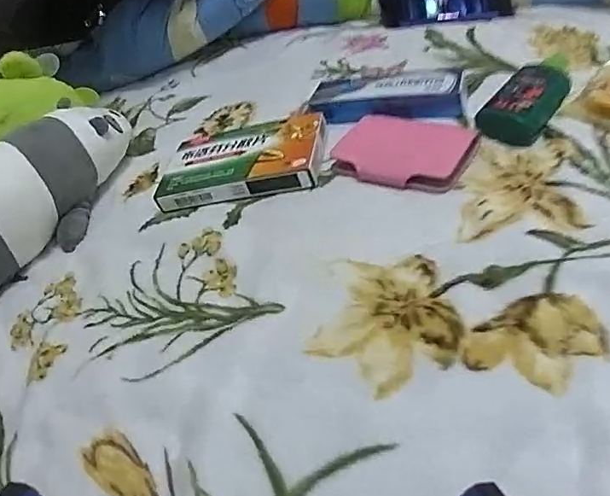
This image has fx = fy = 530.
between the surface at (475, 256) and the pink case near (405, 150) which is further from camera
The pink case near (405, 150).
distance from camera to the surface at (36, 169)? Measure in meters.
~0.446 meters.
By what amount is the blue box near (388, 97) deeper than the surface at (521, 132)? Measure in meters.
~0.066 meters.
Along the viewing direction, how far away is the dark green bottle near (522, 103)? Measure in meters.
~0.384 meters.
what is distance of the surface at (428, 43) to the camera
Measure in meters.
~0.542 meters.
